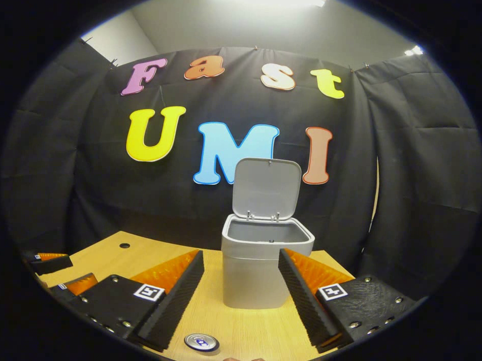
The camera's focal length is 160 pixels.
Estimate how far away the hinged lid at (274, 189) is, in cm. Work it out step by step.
True span ~ 18.3 cm
Opposite edges: (233, 186), (298, 191)
Span in the image = sqrt((298 - 233)**2 + (191 - 186)**2) = 65 px
Distance from the camera = focal length * true span / span in the image = 160 * 18.3 / 65 = 45.0 cm
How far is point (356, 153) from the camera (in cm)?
64.3
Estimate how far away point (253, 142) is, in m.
0.621
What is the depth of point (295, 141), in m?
0.638
